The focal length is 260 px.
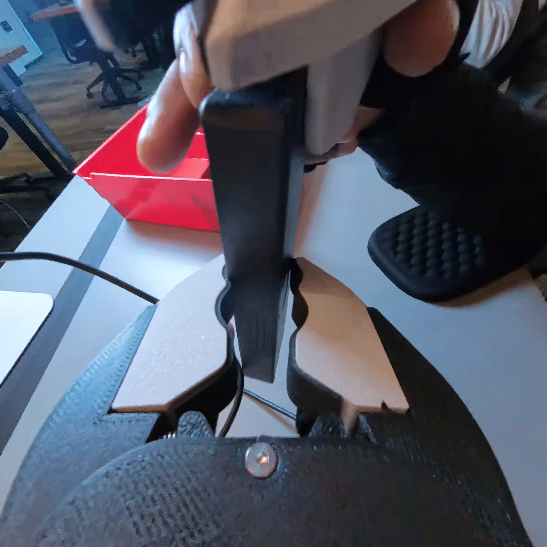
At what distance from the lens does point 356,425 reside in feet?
0.208

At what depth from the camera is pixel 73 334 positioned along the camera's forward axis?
0.334m

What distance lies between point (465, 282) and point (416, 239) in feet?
0.231

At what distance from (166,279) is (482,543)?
378mm

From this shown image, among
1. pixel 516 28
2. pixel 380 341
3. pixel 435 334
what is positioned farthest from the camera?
pixel 516 28

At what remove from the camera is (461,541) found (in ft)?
0.135

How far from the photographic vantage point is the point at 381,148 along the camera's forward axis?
19.2 centimetres

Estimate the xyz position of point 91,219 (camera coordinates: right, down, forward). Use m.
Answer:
(-0.337, -0.099, 0.475)

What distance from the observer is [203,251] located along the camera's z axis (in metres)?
0.392

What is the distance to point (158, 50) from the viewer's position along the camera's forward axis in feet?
9.795

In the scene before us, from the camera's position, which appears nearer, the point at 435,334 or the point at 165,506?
the point at 165,506

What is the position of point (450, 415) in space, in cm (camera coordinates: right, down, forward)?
(4.1, 3.3, 6.3)

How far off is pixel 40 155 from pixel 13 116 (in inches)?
10.67

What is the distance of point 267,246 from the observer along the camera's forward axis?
88 mm

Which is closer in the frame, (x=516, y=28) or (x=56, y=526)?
(x=56, y=526)

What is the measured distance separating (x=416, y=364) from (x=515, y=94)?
1100mm

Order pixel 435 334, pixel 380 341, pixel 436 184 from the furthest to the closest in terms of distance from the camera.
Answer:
pixel 435 334
pixel 436 184
pixel 380 341

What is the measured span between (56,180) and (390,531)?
8.987ft

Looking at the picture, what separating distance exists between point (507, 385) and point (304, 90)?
1.014 feet

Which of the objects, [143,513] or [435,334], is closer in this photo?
[143,513]

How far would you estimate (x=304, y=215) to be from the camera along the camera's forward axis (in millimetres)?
409

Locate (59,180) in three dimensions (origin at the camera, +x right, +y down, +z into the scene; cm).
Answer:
(-169.4, -72.9, 202.4)

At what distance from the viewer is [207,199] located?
1.136 feet
